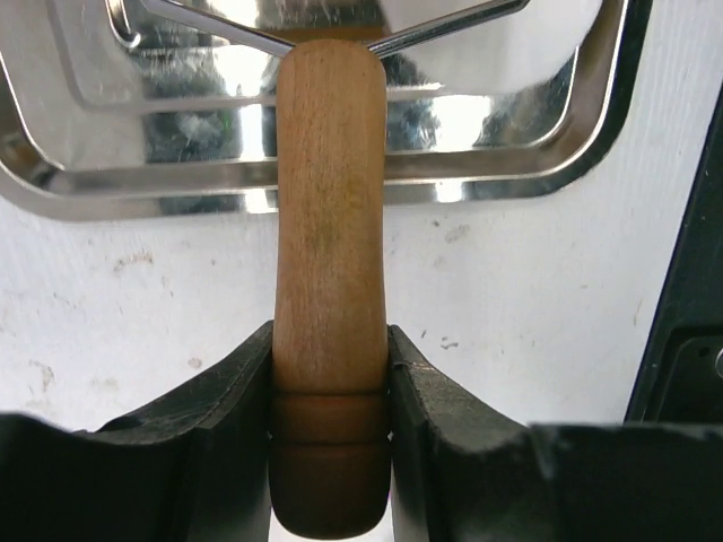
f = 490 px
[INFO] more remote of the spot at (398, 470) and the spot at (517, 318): The spot at (517, 318)
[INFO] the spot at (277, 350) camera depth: 11.9 centimeters
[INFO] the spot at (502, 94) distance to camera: 19.9 centimeters
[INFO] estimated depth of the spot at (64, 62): 18.1 centimeters
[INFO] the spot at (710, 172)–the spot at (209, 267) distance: 23.1 centimeters
